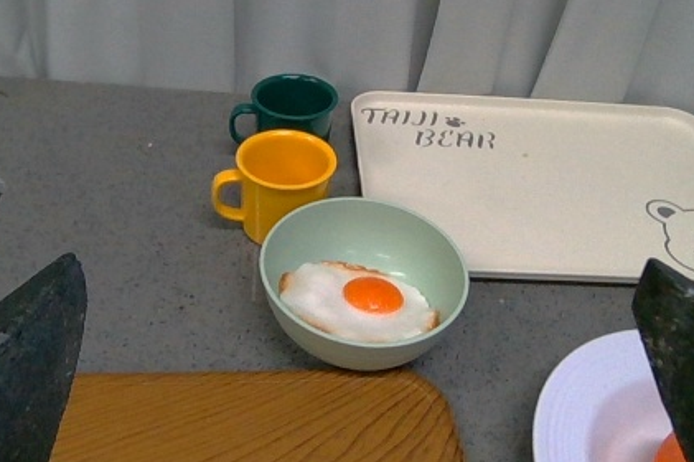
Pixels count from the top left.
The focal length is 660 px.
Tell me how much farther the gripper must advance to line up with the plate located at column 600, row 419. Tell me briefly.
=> Approx. 171 mm.
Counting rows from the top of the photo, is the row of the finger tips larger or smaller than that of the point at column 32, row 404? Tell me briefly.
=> The row number is smaller for the finger tips.
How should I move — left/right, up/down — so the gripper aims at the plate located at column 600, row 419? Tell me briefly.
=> Roughly 166 mm to the right and 251 mm down.
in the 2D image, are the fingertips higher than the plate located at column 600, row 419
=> Yes.
